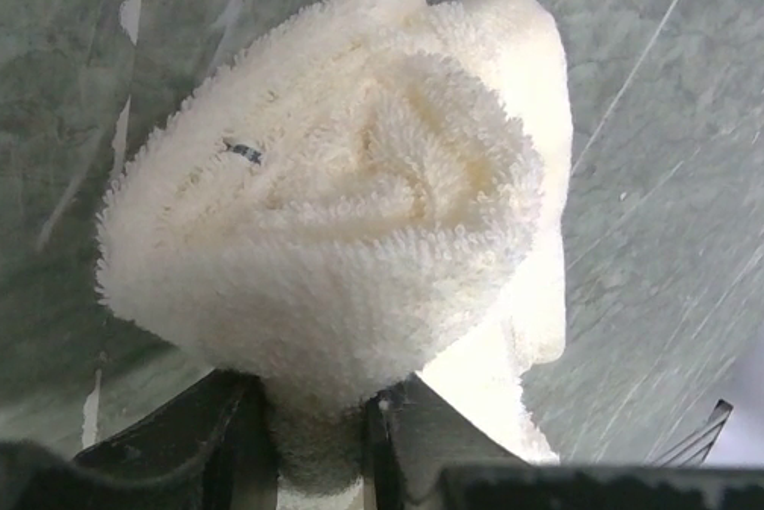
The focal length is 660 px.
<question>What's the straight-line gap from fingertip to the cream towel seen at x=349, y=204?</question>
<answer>48 millimetres.</answer>
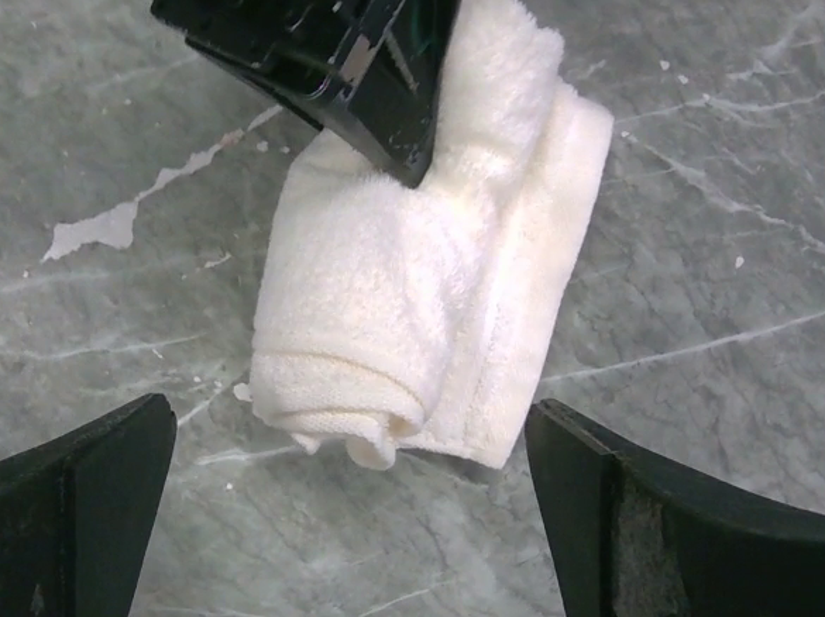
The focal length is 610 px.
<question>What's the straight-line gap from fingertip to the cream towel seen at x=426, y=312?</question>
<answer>60 millimetres.</answer>
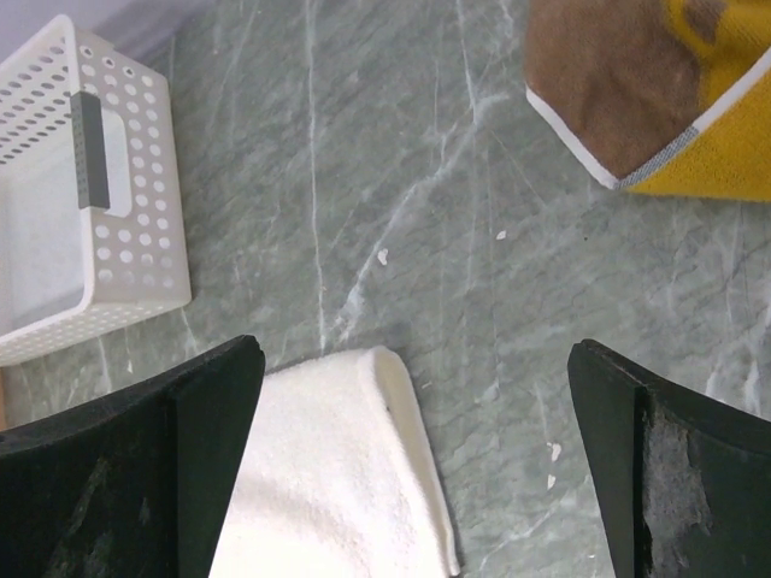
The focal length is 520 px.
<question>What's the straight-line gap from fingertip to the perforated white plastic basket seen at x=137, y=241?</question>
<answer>292 millimetres.</answer>
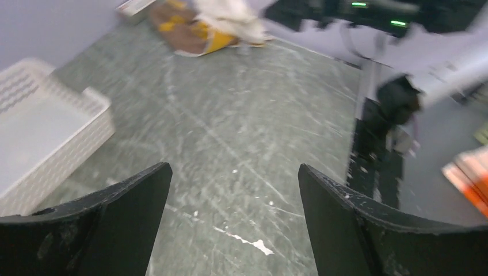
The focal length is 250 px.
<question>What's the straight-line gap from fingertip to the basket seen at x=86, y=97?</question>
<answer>438 millimetres.</answer>
